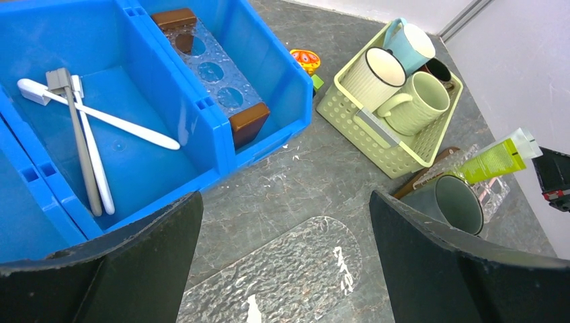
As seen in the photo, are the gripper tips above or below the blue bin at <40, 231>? above
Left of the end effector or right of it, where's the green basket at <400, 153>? right
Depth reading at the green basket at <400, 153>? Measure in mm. 468 mm
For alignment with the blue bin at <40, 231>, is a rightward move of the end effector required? no
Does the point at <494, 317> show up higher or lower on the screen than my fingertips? lower
